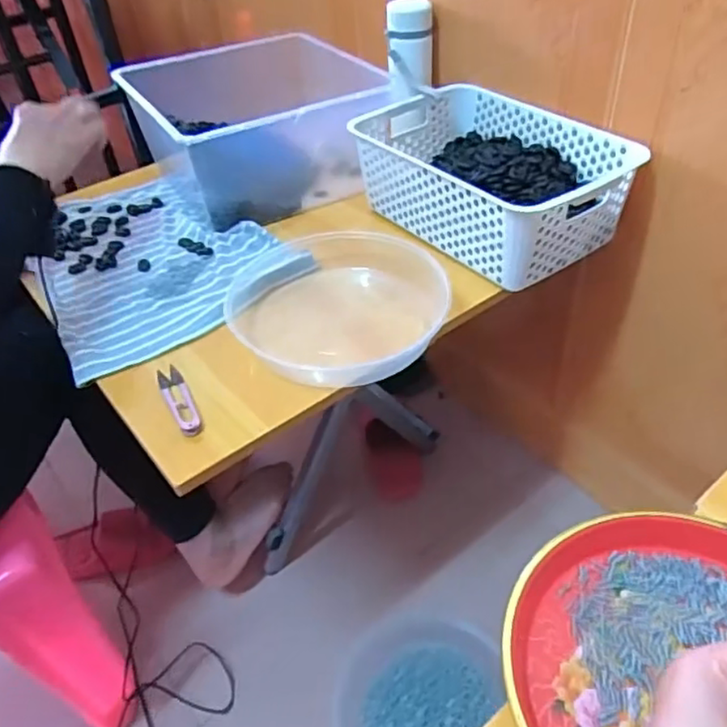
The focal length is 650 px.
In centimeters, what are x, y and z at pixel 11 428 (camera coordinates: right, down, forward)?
(-45.4, 8.4, 83.4)

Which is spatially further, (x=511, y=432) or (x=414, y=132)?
(x=511, y=432)

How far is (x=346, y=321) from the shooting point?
732 mm

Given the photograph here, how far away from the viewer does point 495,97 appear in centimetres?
93.3

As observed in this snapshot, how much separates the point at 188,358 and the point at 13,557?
0.320 m

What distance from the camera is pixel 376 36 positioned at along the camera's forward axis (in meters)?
1.170

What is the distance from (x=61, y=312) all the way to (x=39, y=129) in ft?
0.735

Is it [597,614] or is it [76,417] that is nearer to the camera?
[597,614]

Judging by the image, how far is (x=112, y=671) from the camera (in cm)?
81.1

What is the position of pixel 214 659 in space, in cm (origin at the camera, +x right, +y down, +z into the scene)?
(-21.2, 42.0, 91.6)

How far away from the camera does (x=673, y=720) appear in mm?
293

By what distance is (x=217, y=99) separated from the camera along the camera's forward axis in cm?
112.9

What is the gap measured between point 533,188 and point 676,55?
203mm

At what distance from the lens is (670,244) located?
2.614 ft

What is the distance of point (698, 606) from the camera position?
0.428 meters

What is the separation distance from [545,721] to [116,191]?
97.2 centimetres

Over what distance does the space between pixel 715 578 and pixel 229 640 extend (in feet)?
2.362

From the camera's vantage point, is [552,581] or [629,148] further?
[629,148]

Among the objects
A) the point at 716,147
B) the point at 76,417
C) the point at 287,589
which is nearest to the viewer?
the point at 716,147

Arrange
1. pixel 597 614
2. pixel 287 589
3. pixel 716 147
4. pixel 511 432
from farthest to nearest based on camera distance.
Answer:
pixel 511 432 > pixel 287 589 > pixel 716 147 > pixel 597 614

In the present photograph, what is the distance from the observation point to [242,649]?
941 millimetres

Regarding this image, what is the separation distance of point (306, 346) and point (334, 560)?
0.492m

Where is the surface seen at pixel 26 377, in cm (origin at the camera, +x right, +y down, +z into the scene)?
(-43.7, 1.8, 83.6)
